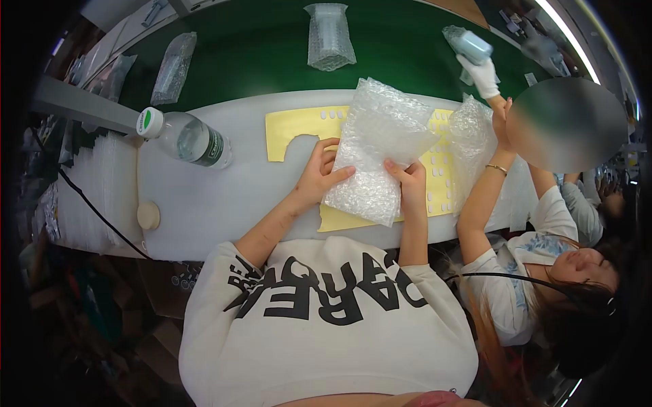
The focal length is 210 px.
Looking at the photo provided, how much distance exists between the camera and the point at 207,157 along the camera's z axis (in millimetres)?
257

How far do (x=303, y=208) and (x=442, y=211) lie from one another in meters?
0.295

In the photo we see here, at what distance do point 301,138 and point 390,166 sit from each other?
17.1 centimetres

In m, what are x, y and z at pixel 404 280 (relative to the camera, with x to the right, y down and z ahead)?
(0.104, 0.111, 0.285)

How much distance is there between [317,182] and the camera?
1.039 ft

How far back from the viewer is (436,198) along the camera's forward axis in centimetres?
40.6

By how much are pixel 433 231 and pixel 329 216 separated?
0.757ft

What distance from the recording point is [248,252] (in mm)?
318

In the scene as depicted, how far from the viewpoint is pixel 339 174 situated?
1.031ft

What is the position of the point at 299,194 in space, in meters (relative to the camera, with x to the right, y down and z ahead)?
(-0.055, -0.018, 0.320)

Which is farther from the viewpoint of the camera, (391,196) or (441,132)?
(441,132)

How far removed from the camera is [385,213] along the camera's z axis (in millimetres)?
309

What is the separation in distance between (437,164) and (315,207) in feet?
0.888

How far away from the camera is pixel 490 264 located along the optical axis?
310 millimetres

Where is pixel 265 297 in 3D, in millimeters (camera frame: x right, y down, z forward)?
(-81, 107, 218)

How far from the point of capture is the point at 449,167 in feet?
1.320

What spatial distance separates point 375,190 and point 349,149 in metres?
0.076

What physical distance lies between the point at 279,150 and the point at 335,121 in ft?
0.394

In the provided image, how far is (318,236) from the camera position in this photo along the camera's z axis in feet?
1.249
